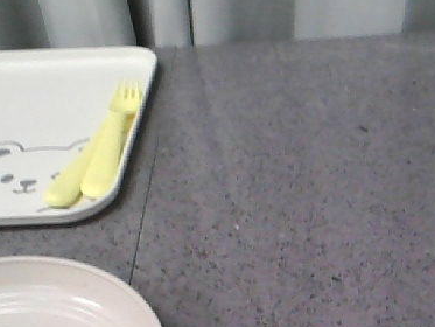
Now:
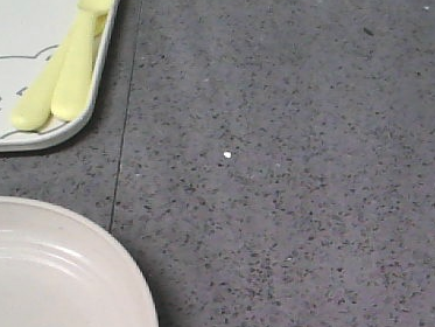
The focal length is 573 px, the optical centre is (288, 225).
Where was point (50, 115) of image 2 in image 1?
[80, 194]
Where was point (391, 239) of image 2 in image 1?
[386, 297]
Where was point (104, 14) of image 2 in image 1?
[132, 114]
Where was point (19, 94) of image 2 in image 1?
[52, 177]
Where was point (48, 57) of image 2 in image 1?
[80, 148]
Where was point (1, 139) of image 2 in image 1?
[35, 213]
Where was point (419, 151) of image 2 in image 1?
[410, 223]
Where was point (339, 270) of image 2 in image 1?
[339, 323]
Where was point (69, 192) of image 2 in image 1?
[93, 257]
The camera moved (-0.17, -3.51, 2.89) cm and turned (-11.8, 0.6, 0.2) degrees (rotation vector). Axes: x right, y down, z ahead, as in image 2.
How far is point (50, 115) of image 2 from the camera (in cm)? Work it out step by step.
Match in image 1: (80, 194)
Lens distortion: small
Corrected for the turn = (80, 194) rotated by (11.8, -0.6, -0.2) degrees = (66, 73)
Shift in y = 73 - 115 = -42 px
Pixels from centre = 73 - 225 = -152 px
Depth = (focal length * move down - pixels from centre * move ahead) / shift = (573 * (-3.51) - (-152) * 2.89) / (-42) = (-2011.23 - (-439.28)) / (-42) = -1571.95 / (-42) = 37.4 cm
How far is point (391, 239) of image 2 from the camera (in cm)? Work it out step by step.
Match in image 1: (386, 297)
Lens distortion: small
Corrected for the turn = (386, 297) rotated by (11.8, -0.6, -0.2) degrees = (379, 178)
Shift in y = 178 - 239 = -61 px
Pixels from centre = 178 - 225 = -47 px
Depth = (focal length * move down - pixels from centre * move ahead) / shift = (573 * (-3.51) - (-47) * 2.89) / (-61) = (-2011.23 - (-135.83)) / (-61) = -1875.4 / (-61) = 30.7 cm
